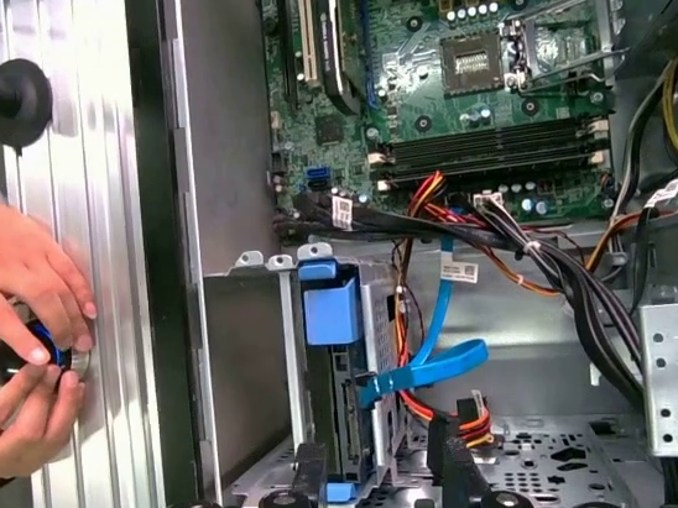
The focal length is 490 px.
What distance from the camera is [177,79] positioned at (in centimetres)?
24.5

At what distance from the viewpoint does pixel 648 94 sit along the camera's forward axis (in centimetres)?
31.1

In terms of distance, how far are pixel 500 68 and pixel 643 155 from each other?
0.372 ft

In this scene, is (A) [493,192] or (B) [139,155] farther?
(A) [493,192]

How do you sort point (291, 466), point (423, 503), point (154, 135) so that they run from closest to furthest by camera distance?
point (423, 503)
point (154, 135)
point (291, 466)

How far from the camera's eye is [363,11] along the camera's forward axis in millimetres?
362

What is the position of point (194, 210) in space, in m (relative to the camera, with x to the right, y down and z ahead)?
(-0.069, -0.021, 0.240)

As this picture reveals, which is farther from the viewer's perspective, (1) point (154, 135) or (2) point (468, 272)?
(2) point (468, 272)

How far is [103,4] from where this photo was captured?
18.30 inches

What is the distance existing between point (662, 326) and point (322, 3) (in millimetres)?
262

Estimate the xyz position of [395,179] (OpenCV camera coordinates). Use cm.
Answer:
(4.0, -5.2, 34.5)

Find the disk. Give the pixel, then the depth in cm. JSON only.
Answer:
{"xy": [330, 312], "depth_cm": 23.1}

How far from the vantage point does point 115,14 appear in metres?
0.46

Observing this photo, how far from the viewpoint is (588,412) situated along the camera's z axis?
33.9 cm

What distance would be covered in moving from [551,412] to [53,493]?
0.46 meters

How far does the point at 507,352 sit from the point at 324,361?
0.18m

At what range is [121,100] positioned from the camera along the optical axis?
457mm

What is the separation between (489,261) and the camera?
36.0cm

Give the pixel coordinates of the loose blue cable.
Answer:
(441,359)
